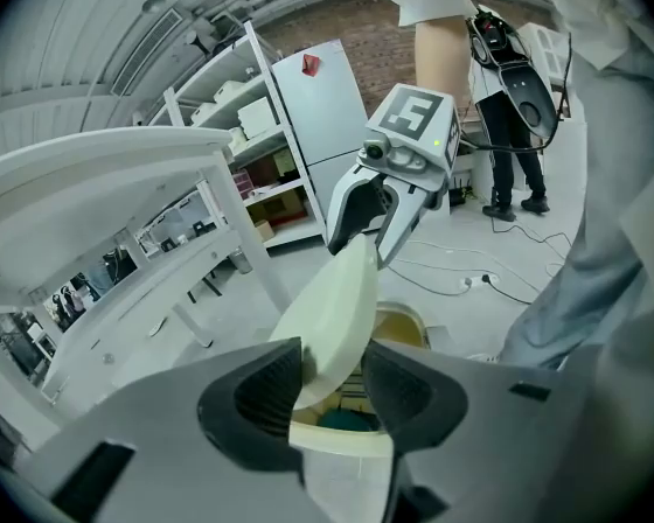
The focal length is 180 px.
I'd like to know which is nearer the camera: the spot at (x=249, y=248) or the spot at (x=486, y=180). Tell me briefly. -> The spot at (x=249, y=248) is nearer the lens.
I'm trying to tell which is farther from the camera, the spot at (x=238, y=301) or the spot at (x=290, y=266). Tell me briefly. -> The spot at (x=290, y=266).
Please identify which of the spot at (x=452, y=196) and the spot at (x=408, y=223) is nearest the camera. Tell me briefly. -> The spot at (x=408, y=223) sits closer.
